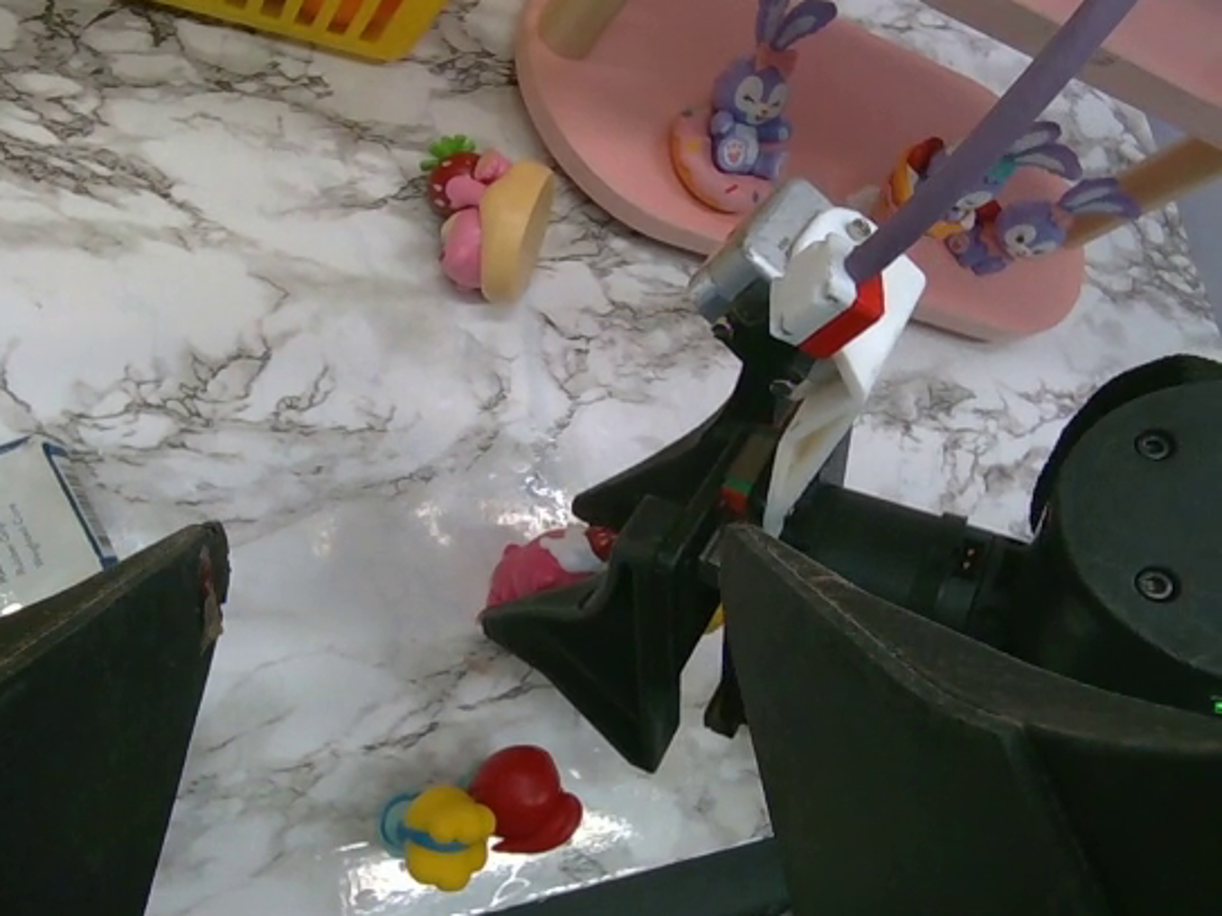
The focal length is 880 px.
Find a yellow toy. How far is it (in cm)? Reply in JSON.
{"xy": [439, 831], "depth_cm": 28.4}
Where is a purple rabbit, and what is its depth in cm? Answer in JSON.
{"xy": [750, 133], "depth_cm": 41.9}
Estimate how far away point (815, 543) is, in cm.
23.6
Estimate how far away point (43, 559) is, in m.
0.28
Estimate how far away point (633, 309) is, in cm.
43.6
